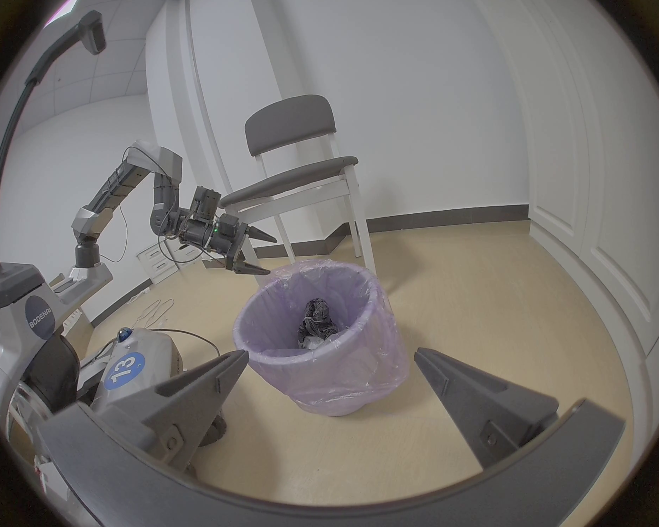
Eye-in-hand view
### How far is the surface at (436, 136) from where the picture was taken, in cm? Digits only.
74.4

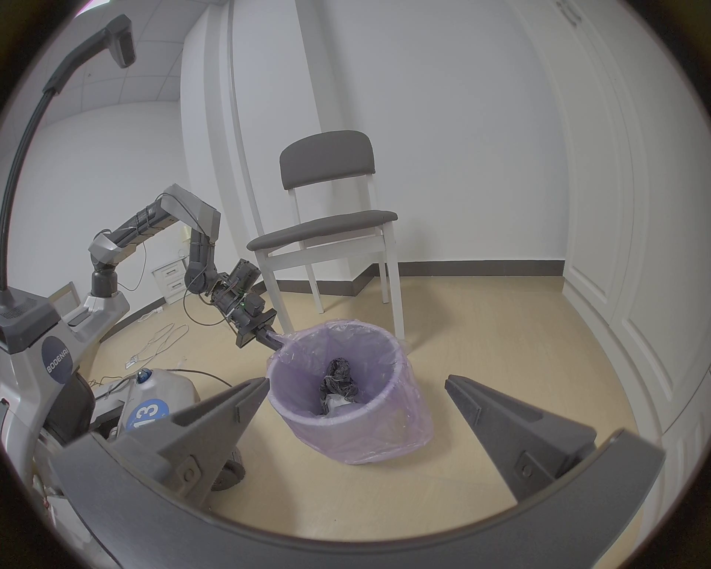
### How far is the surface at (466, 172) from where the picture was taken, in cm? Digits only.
79.9

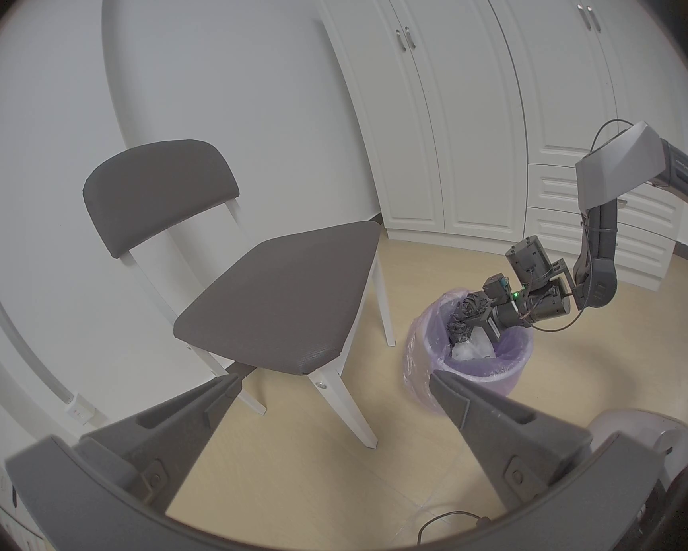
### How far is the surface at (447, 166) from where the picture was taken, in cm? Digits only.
83.8

